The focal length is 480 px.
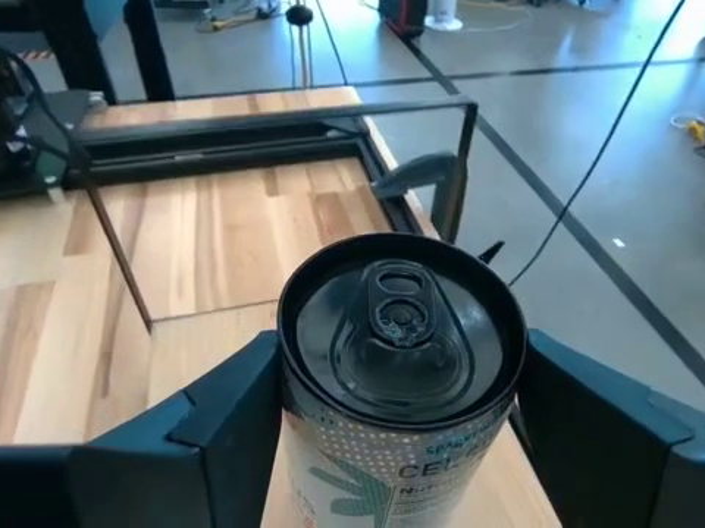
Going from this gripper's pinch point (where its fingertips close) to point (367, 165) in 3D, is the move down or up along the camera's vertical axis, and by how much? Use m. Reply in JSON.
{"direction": "up", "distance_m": 0.126}

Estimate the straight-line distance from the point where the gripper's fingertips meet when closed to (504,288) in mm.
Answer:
27

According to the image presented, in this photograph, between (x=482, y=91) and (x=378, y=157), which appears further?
(x=482, y=91)

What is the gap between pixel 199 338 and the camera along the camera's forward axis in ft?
1.000

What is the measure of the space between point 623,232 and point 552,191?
0.323m

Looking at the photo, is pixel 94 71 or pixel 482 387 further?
pixel 94 71

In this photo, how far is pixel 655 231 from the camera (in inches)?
70.73

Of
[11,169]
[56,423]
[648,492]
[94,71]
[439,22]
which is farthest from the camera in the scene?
[439,22]

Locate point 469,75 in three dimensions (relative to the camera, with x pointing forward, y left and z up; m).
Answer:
(2.801, -0.689, 1.113)

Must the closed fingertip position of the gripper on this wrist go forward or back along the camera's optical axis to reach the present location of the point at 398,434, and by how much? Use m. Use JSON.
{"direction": "back", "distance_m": 0.024}

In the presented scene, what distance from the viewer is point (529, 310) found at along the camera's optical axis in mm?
1496

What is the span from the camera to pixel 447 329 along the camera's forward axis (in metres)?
0.103

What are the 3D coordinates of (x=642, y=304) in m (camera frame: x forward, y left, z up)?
(1.521, -0.940, -0.131)

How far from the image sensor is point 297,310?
10.6 centimetres

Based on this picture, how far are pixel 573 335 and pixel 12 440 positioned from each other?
143.4 cm

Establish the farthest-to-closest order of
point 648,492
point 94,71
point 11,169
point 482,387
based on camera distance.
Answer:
point 94,71 > point 11,169 > point 482,387 > point 648,492

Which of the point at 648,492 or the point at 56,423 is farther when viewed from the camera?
the point at 56,423

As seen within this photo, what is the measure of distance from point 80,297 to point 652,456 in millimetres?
418

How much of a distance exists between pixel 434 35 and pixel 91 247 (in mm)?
3319

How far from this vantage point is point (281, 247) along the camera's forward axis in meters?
0.435

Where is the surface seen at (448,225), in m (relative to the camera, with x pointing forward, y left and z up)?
(0.315, -0.064, 0.026)

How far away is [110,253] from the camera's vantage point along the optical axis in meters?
0.427

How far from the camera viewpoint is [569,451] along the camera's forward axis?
8.0 centimetres

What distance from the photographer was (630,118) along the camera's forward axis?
2.462 metres

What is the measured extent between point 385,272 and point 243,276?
1.026 feet

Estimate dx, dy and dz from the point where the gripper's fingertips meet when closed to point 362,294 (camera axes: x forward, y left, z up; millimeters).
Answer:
(-1, 10, 12)

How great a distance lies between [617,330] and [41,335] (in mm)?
1515
